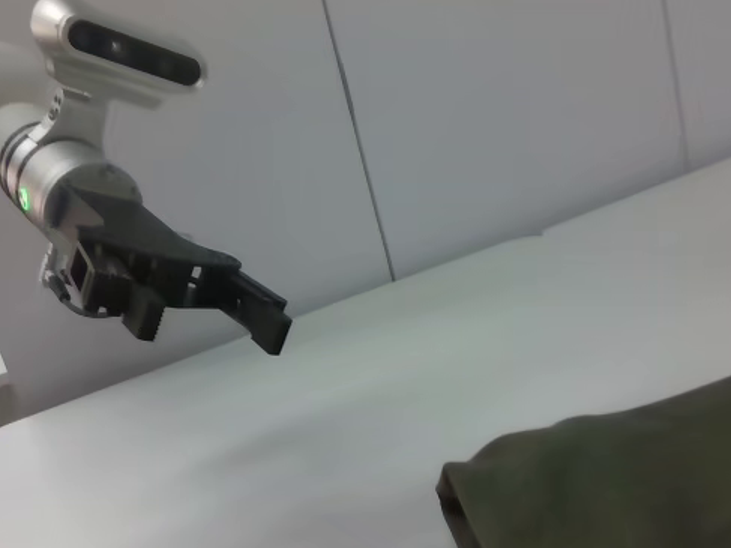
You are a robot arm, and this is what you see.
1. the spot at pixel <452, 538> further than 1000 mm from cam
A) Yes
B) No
B)
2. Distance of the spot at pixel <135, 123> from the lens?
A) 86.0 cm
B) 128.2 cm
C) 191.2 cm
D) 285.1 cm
A)
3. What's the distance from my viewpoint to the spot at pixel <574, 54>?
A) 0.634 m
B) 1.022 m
B)
